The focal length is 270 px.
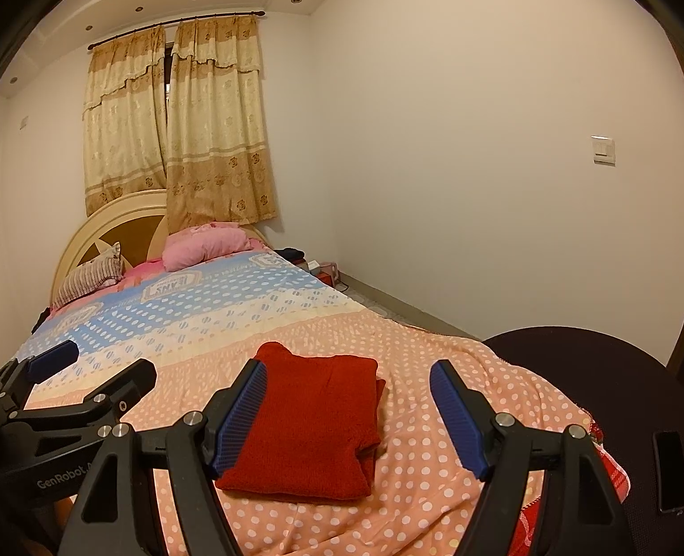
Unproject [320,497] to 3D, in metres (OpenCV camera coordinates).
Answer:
(-0.023, 0.228, 0.220)

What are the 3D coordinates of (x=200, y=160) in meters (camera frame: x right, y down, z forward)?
(-1.041, -0.874, 1.710)

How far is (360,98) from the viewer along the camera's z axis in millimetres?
1578

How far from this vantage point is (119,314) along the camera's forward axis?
2.726 feet

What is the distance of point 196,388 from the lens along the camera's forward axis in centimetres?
43.7

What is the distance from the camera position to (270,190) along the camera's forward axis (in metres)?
2.059

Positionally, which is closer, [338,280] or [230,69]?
[230,69]

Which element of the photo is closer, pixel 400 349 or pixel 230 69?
pixel 400 349

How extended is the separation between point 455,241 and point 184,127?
1975 millimetres

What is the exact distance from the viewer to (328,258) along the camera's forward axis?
2484 millimetres

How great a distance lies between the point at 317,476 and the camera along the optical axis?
0.234 metres

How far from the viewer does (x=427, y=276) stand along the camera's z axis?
1581 millimetres

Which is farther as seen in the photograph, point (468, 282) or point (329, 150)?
point (329, 150)

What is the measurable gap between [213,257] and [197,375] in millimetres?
1139

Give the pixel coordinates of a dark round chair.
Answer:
(612, 385)

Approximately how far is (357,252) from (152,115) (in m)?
2.012

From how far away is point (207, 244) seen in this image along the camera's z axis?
1451 millimetres

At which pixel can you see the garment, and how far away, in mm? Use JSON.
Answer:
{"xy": [309, 425], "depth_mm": 290}

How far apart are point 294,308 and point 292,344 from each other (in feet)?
0.642

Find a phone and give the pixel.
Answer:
(669, 472)
